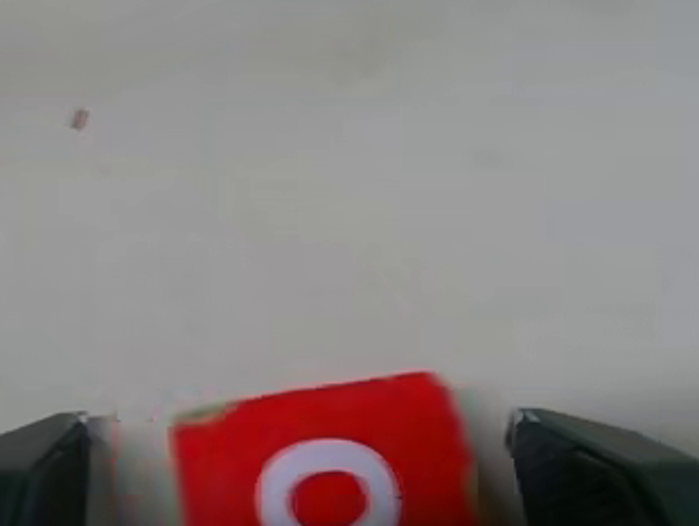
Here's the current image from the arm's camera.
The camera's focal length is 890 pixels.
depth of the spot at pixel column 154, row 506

Around 9.2 cm.

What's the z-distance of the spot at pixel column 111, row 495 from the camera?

That's 9.2 cm.

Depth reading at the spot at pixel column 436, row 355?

10.4 cm from the camera.

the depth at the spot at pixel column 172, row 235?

Approximately 10.9 cm.

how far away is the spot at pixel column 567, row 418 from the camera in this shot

9.9 cm or so.

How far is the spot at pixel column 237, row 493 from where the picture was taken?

The depth is 9.0 cm.

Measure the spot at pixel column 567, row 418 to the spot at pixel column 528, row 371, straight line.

It comes to 0.8 cm.

